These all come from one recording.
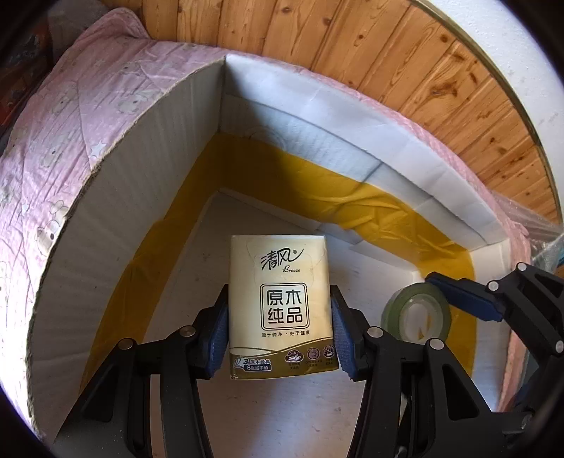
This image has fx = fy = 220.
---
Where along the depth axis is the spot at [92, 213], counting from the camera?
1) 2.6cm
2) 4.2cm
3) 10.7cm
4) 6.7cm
2
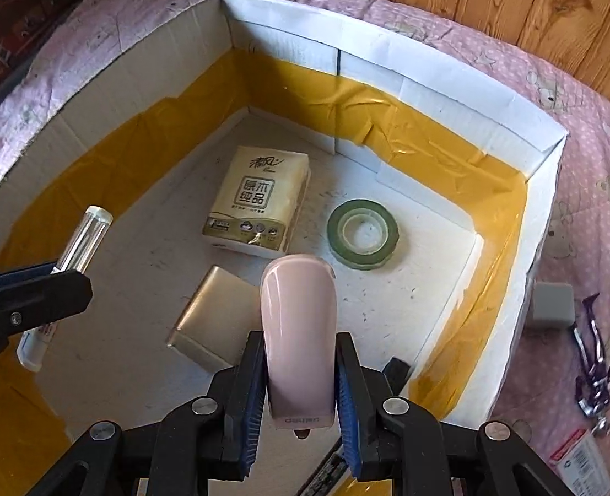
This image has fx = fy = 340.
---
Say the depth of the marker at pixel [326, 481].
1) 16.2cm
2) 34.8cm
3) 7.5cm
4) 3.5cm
1
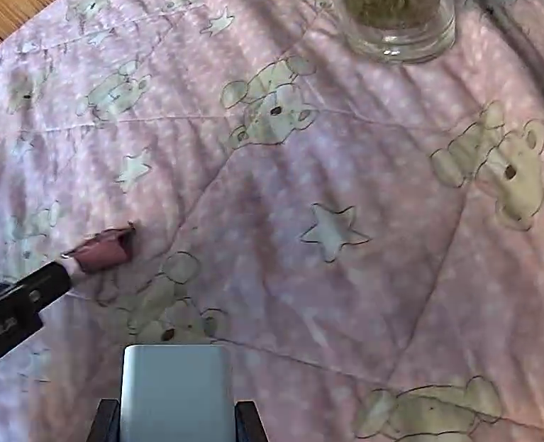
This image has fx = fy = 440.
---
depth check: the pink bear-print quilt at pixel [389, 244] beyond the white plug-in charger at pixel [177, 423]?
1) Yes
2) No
1
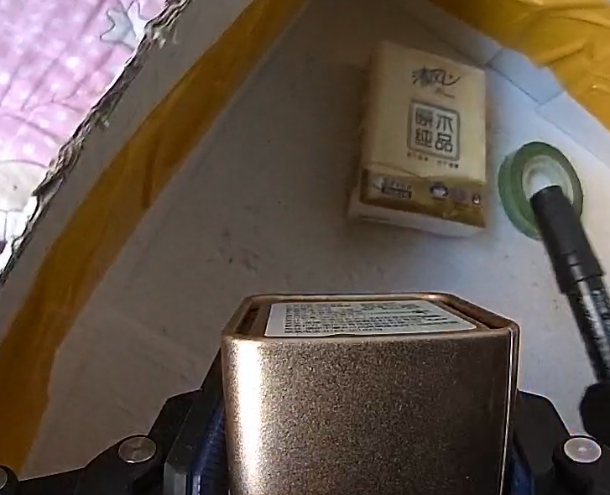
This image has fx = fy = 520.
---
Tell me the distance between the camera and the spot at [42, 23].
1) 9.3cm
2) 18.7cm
2
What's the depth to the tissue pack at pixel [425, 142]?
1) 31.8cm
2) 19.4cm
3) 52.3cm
2
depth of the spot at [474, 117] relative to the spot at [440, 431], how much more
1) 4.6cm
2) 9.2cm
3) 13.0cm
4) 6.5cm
3
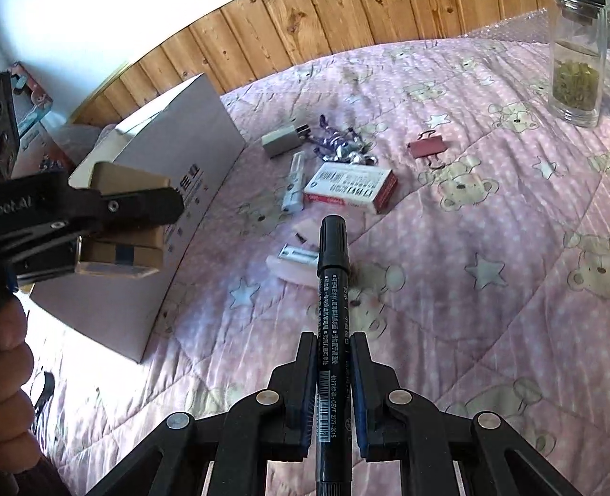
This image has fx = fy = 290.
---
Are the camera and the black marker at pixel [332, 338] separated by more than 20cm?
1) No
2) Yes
1
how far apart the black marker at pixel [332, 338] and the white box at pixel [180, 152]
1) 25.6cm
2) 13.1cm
1
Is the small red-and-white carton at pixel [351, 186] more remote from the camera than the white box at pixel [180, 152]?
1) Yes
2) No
2
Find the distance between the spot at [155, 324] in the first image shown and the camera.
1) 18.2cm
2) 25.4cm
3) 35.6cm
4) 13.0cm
4
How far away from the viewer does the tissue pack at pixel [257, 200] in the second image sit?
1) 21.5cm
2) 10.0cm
1
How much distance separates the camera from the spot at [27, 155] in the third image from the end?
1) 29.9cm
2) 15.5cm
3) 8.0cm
1
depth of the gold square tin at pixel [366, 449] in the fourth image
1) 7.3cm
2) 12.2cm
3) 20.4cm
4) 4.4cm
1
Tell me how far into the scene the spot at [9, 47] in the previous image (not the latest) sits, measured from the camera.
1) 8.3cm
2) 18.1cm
2
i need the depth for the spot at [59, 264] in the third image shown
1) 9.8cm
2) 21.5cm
2
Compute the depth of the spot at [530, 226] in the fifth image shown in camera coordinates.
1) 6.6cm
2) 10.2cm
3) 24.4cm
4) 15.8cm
4
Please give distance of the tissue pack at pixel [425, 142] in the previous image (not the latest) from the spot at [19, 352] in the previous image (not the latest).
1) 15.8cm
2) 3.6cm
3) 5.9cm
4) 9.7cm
1
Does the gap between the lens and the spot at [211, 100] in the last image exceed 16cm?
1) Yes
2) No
1
